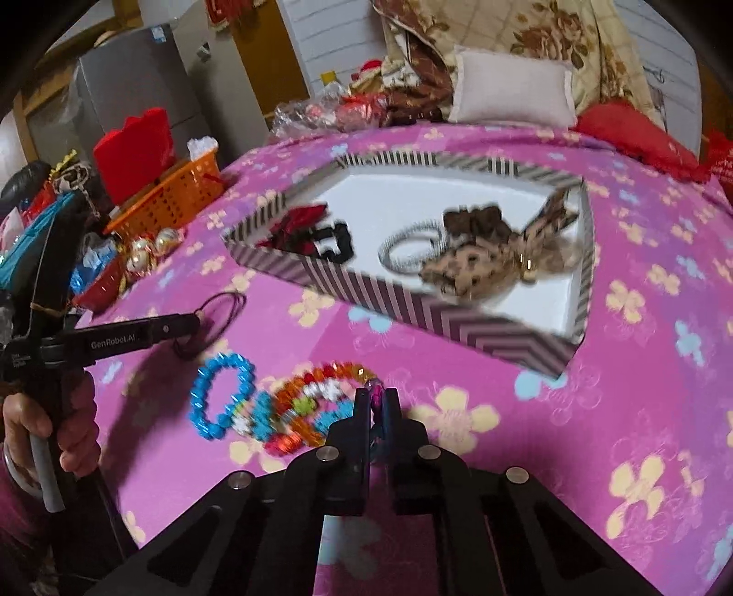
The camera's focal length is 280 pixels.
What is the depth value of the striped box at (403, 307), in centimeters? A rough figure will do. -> About 17 cm
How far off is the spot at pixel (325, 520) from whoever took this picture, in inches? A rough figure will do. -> About 5 in
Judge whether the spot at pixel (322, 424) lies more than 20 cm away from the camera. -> No
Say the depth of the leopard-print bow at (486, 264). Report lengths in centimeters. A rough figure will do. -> About 17 cm
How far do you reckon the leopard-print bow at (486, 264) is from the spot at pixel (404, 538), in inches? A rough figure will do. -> About 6 in
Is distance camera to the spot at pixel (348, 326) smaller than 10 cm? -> No
